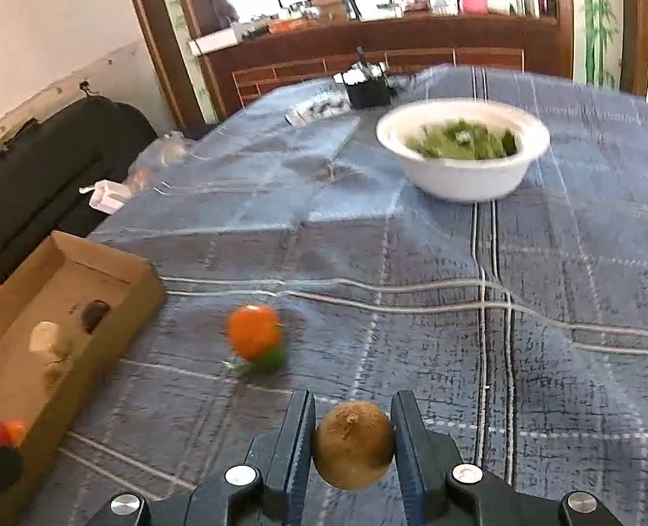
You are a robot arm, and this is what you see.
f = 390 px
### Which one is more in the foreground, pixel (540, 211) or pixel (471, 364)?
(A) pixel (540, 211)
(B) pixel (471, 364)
B

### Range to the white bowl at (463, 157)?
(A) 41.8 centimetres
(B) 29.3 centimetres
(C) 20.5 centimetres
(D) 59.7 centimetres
B

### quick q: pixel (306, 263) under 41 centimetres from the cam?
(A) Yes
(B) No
A

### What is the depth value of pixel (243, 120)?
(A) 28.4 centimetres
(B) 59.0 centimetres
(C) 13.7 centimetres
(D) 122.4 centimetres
B

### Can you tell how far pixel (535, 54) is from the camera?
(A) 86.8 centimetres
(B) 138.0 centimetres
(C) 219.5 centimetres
A

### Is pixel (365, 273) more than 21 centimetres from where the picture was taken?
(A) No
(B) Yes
B

